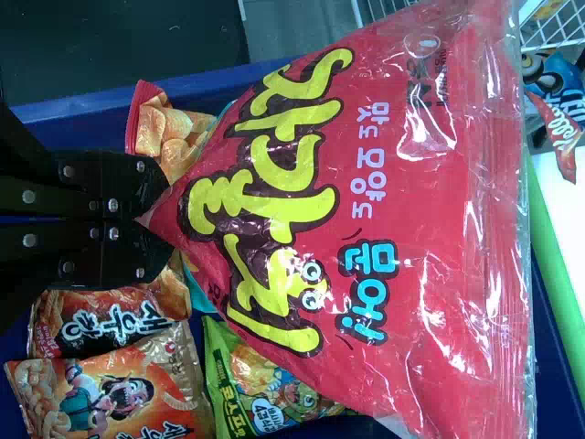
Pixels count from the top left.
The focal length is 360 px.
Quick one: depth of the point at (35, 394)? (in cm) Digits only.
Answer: 19.2
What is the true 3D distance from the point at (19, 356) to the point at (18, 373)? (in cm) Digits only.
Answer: 1.1
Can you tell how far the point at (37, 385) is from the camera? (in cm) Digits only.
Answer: 19.2
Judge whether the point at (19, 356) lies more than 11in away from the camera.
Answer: No
